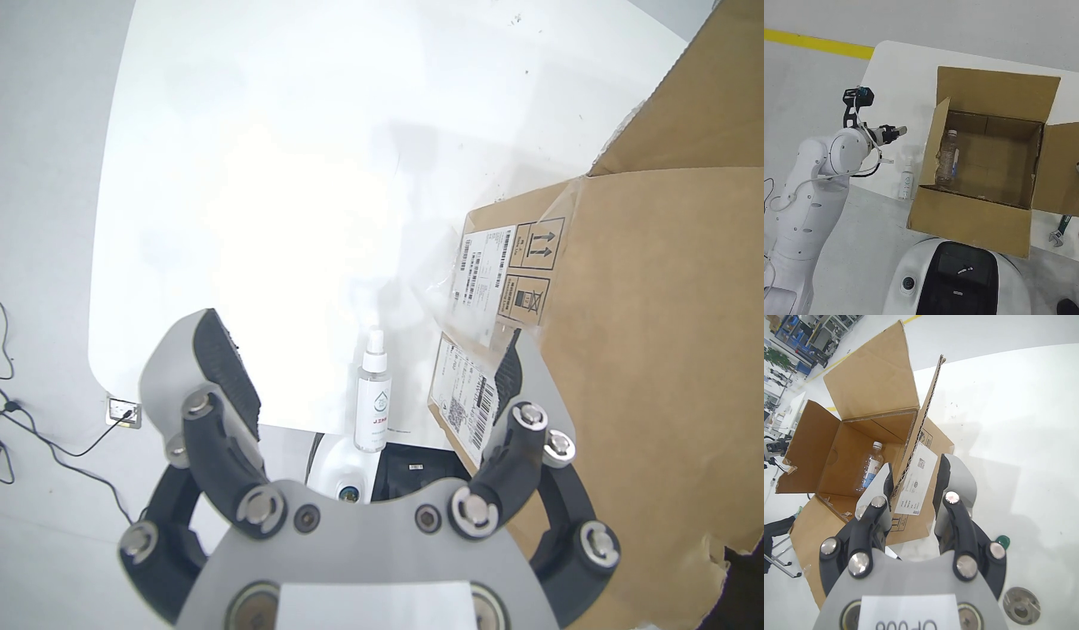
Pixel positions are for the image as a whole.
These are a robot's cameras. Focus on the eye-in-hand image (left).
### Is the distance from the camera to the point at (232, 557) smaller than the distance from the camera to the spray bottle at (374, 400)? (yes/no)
yes

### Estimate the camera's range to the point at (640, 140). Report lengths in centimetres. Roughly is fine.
16 cm

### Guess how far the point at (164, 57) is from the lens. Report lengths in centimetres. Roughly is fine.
25 cm

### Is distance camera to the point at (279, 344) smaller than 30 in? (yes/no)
yes

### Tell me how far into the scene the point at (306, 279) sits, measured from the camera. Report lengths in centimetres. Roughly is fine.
31 cm

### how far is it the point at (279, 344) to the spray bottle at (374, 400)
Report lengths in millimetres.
121 mm

